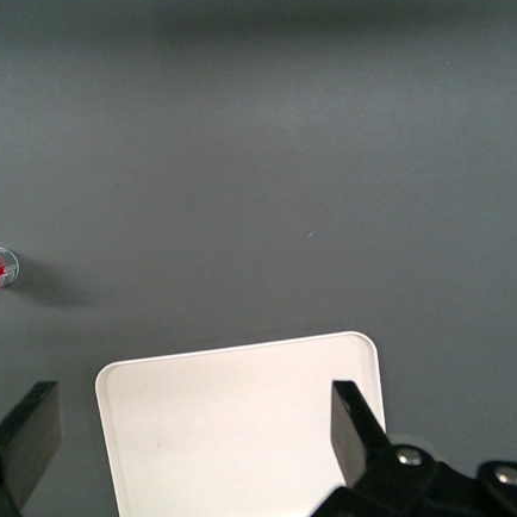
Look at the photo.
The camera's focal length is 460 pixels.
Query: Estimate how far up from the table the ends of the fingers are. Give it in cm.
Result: 45.0
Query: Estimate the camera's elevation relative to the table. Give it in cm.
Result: 59.9
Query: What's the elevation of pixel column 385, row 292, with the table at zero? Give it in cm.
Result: 0.0
